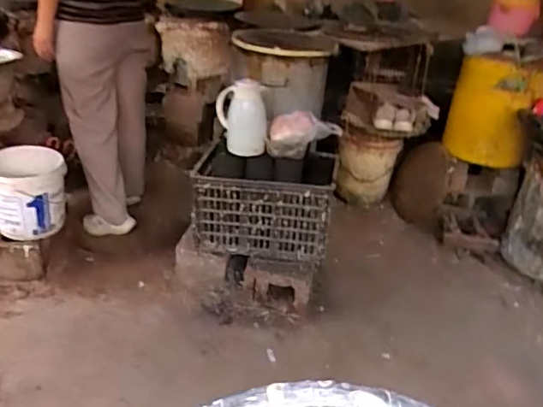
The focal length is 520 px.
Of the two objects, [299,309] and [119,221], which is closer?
[299,309]

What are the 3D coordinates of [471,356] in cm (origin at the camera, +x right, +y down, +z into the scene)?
(69.6, 53.2, 180.2)

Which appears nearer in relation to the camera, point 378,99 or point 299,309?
point 299,309

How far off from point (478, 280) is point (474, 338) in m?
0.29

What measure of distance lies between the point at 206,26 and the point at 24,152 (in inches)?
40.96

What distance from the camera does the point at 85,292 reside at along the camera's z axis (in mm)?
1948

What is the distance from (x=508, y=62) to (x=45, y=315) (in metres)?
1.94

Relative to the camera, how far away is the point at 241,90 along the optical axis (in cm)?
160.8

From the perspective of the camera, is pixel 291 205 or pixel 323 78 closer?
pixel 291 205

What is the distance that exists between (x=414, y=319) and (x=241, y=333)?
693 millimetres

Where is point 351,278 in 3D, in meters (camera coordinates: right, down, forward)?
(0.334, 0.312, 2.157)

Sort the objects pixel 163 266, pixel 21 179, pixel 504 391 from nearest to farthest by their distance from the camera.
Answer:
pixel 504 391 → pixel 21 179 → pixel 163 266

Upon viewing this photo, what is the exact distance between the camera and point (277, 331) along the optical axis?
5.922 feet

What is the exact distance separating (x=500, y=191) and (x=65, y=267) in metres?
1.88

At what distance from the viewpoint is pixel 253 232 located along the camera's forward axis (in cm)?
180.6

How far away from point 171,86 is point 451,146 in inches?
57.32

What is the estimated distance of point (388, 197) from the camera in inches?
99.64

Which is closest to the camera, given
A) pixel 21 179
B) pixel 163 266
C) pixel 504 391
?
pixel 504 391

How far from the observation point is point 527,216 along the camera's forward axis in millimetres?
1978

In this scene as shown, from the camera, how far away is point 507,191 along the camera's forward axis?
232.9 centimetres

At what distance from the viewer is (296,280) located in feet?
5.93

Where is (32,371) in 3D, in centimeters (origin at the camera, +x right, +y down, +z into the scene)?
(-76.6, 54.0, 166.3)

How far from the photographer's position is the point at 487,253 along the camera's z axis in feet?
7.08
